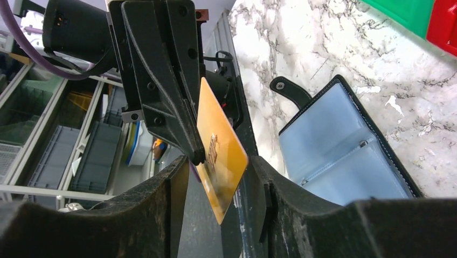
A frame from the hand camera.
Based on this wrist cam shot, is the card holder seen at column 343, row 164 left of where the TCP is now? Answer yes or no. no
What lateral offset separates the tan credit card from the gripper's fingertips? Use mm. Roughly is fine. right 2 millimetres
Distance the end effector must still advance to come level with the card holder seen at column 343, row 164? Use mm. Roughly is fine. 24 millimetres
